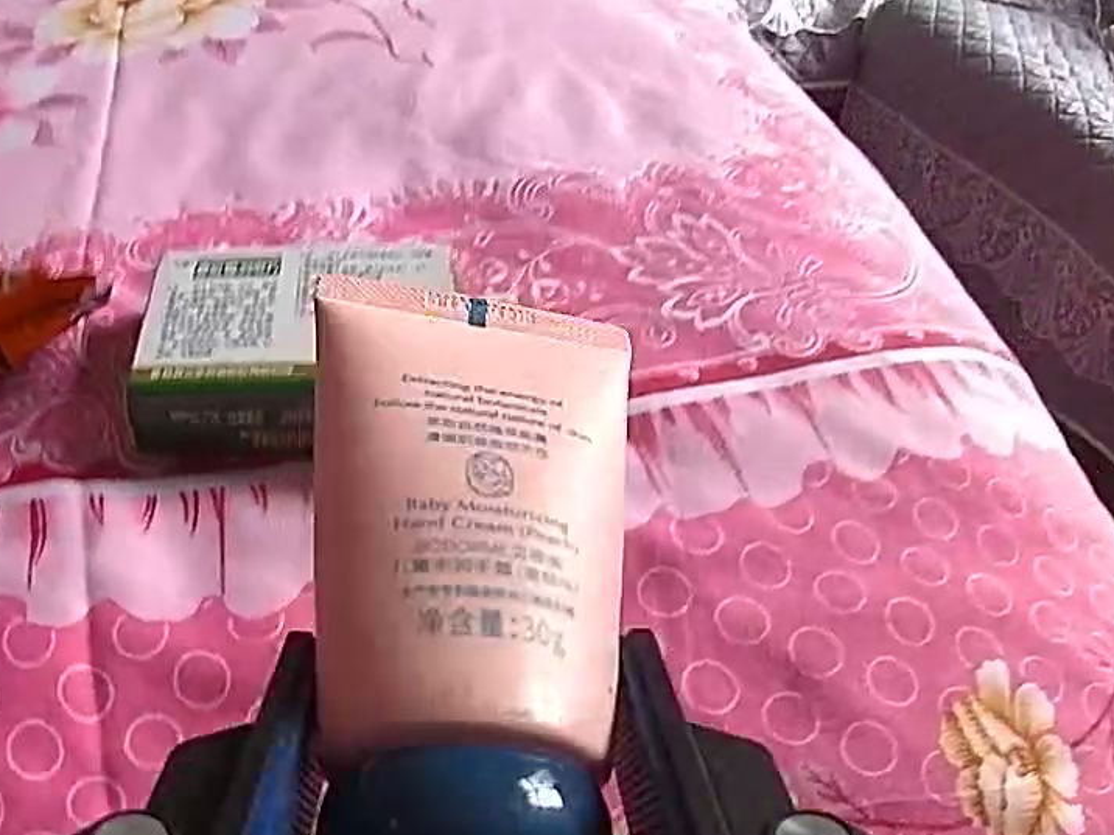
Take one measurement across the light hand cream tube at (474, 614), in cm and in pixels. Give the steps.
True span ≈ 3.5 cm
Endpoints: (317, 613), (618, 616)
Span in pixels = √((618 - 317)² + (616 - 613)²) = 301 px
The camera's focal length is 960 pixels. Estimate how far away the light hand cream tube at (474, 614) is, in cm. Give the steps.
Depth = focal length × true span / span in pixels = 960 × 3.5 / 301 = 11.2 cm
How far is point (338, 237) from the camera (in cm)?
34.7
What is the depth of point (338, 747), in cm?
9.7
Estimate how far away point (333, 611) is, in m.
0.108
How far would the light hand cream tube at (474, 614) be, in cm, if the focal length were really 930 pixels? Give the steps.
Depth = focal length × true span / span in pixels = 930 × 3.5 / 301 = 10.8 cm
